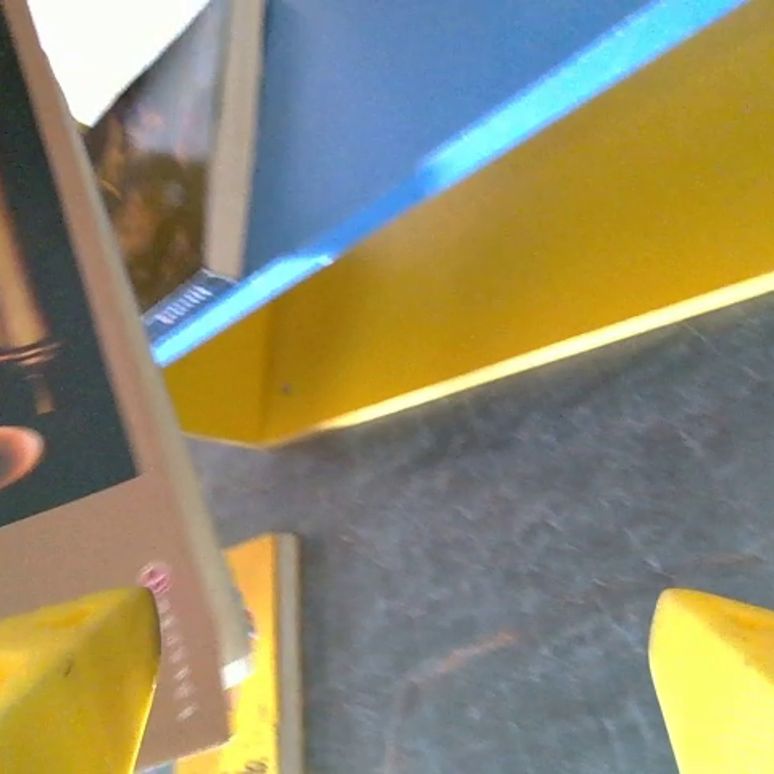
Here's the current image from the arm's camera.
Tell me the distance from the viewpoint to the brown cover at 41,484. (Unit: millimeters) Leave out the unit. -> 165
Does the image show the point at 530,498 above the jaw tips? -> yes
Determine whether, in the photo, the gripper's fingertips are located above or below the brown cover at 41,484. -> below
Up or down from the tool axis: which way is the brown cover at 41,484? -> down
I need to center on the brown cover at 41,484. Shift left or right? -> left
